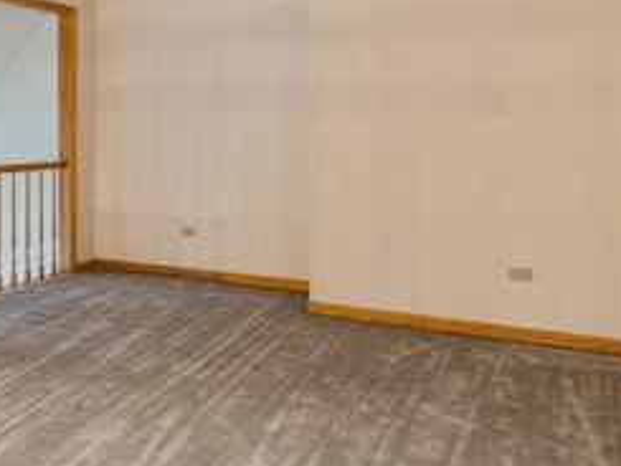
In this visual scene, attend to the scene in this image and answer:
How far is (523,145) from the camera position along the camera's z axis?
4.06m

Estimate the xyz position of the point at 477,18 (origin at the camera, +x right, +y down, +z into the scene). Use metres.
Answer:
(0.88, -1.18, 4.04)

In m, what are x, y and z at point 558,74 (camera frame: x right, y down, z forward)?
(1.24, -0.84, 3.96)

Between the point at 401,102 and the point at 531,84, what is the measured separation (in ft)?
2.18

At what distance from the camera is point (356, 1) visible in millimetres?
4271

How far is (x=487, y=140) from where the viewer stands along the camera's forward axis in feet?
13.5

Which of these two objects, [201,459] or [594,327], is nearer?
[201,459]

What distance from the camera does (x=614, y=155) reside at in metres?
3.93

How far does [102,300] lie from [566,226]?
8.87 ft

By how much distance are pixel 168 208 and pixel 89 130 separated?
2.93 feet

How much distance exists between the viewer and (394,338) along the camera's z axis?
13.6ft

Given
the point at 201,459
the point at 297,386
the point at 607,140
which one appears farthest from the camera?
the point at 607,140

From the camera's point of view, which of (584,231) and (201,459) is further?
(584,231)

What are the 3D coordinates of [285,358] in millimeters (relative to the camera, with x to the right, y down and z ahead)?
(-155, 588, 3688)

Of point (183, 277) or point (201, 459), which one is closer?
point (201, 459)

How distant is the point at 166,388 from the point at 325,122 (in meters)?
1.97

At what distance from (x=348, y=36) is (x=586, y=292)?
72.6 inches

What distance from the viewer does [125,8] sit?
5.31 meters

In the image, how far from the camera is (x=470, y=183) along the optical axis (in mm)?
4185

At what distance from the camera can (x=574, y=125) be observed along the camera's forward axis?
3974 mm

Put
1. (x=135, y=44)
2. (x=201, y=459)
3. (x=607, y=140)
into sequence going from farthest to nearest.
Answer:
(x=135, y=44), (x=607, y=140), (x=201, y=459)

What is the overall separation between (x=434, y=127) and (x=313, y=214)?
0.89 m

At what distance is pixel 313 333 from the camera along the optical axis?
164 inches
